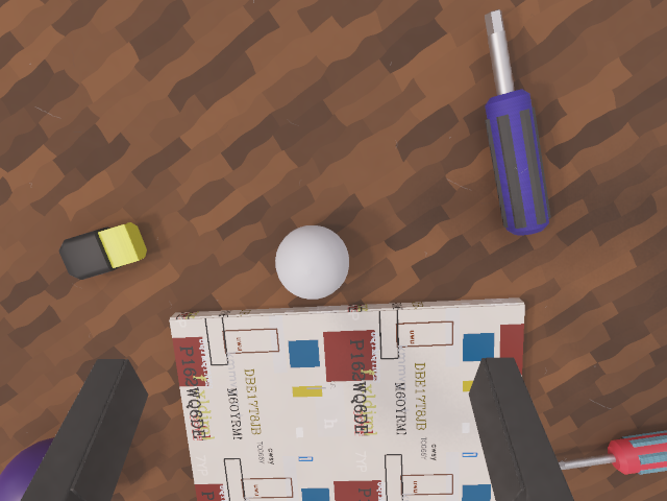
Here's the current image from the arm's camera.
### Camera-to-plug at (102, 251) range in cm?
Approx. 23.8 centimeters

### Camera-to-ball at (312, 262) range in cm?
Approx. 21.2 centimeters

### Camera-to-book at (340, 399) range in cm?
Approx. 26.1 centimeters

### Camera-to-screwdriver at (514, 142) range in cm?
Approx. 21.2 centimeters

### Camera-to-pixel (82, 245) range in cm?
Approx. 23.8 centimeters

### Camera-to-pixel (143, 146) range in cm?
Approx. 24.1 centimeters

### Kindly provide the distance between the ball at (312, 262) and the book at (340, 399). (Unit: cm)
Approx. 9.9 centimeters

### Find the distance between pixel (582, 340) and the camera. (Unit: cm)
Approx. 25.7 centimeters

